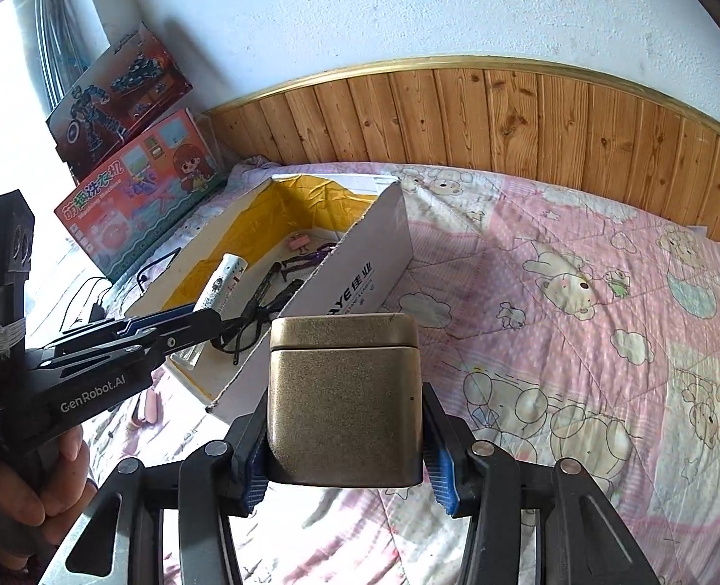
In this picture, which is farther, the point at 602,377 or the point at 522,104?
the point at 522,104

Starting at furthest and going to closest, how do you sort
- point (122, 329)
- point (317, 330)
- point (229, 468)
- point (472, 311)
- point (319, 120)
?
point (319, 120)
point (472, 311)
point (122, 329)
point (317, 330)
point (229, 468)

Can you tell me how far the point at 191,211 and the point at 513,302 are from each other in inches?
31.52

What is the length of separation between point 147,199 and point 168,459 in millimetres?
718

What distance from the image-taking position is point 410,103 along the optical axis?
0.509 m

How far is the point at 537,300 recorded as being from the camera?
0.320 m

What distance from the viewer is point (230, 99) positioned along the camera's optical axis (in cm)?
68.7

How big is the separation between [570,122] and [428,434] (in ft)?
1.808

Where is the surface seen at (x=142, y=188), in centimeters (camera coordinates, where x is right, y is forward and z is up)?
(-59.5, 66.6, 29.8)

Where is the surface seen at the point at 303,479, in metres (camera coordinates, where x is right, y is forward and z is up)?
(-0.016, 0.076, -0.053)

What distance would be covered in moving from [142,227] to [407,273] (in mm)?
750

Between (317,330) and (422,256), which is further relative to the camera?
(422,256)

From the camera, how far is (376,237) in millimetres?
315

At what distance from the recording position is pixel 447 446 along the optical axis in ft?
0.247

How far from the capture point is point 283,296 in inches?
15.02

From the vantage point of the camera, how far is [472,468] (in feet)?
0.227

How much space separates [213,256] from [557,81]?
603 millimetres

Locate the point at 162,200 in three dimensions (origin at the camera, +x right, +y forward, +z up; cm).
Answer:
(-56.1, 73.1, 27.1)

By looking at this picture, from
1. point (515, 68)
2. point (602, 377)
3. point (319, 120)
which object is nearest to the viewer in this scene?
point (602, 377)

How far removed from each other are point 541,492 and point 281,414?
77 mm

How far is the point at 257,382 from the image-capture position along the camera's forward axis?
21.4 cm

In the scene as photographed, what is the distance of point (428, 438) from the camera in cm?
8.6

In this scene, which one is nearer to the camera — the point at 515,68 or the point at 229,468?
the point at 229,468
